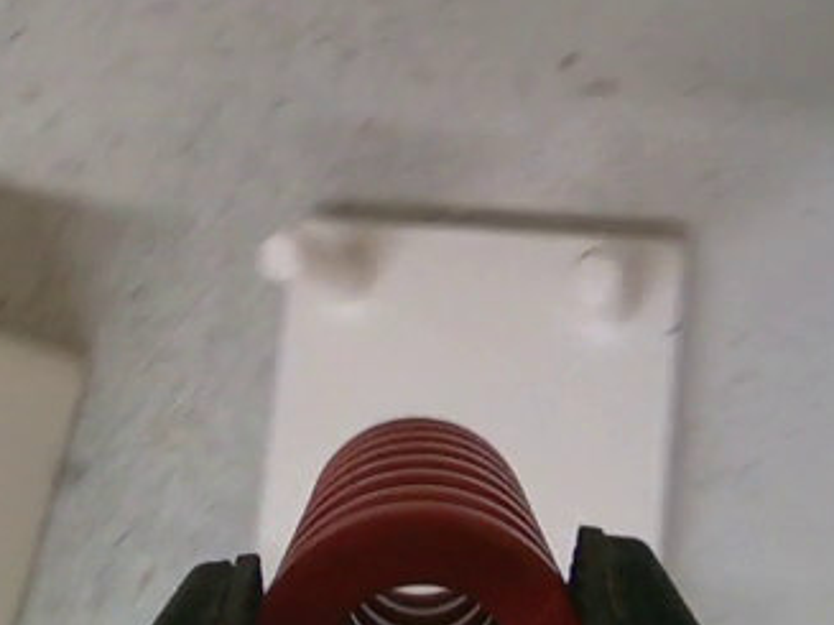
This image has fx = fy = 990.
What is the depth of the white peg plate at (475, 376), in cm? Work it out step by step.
Physical span ≈ 12.6 cm
Edges: (274, 386), (679, 400)
Span in pixels = √((679 − 274)² + (400 − 386)²) = 405 px
Distance from the camera = focal length × physical span / span in pixels = 990 × 12.6 / 405 = 30.8 cm
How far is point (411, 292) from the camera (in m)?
0.317
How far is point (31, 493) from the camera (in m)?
0.324
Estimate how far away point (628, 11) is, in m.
0.317
